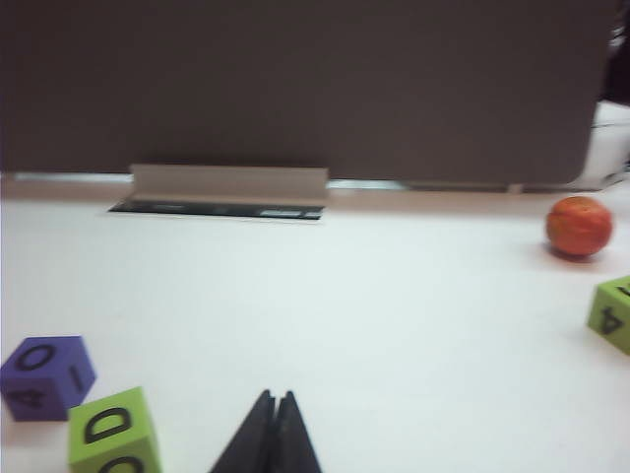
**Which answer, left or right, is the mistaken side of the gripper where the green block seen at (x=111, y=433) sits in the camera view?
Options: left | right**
right

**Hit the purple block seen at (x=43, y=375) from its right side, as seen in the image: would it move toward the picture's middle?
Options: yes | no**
no

